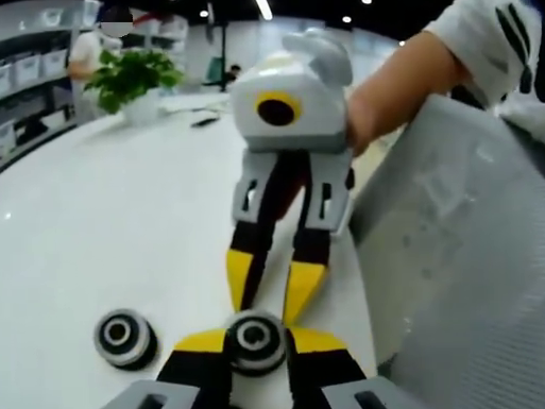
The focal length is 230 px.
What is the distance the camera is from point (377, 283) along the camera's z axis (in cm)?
21.3

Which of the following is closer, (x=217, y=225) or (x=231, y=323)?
(x=231, y=323)

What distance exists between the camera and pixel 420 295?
159mm

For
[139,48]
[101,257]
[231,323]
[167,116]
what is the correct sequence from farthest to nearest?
[139,48]
[167,116]
[101,257]
[231,323]

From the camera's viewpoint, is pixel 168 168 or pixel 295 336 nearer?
pixel 295 336

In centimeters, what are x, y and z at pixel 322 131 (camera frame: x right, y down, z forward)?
(3.2, -4.7, 13.8)

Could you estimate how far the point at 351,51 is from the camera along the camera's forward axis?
382.9 centimetres

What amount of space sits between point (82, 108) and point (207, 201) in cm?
236.7

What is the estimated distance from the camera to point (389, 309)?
18.1 centimetres

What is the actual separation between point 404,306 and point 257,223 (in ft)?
0.513

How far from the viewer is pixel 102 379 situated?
81 millimetres

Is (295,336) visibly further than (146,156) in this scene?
No

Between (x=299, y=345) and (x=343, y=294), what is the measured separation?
0.331 ft

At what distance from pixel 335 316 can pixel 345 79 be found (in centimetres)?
16.9

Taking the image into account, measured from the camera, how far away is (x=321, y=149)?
157mm

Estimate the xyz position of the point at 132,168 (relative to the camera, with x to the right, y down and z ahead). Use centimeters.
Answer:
(-25.3, -7.1, 35.1)

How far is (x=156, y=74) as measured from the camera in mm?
584

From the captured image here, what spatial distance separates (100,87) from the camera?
513 mm

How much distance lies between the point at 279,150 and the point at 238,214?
58mm

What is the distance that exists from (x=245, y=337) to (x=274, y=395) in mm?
43

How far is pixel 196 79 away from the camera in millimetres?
3889

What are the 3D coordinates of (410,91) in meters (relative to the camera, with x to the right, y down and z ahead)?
(0.162, -0.134, 0.204)

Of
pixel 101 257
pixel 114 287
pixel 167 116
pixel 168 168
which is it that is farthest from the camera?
pixel 167 116
